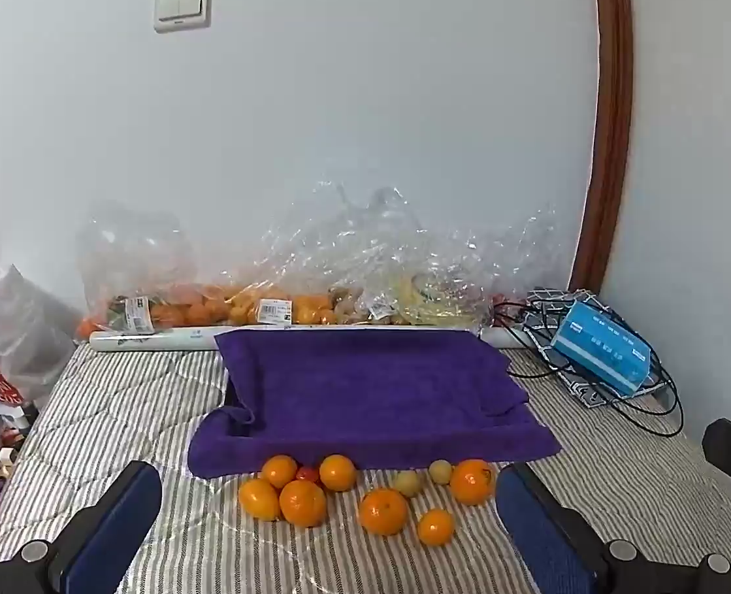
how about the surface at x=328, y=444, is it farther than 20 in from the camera No
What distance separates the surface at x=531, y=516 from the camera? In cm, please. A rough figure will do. About 8 cm from the camera.
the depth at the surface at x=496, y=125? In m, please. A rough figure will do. About 0.66 m from the camera.
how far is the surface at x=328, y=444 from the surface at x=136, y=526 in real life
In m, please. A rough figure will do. Estimated: 0.29 m.
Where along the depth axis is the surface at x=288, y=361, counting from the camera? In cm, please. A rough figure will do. Somewhere near 51 cm.
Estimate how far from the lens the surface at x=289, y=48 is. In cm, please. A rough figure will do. It's 54 cm away.
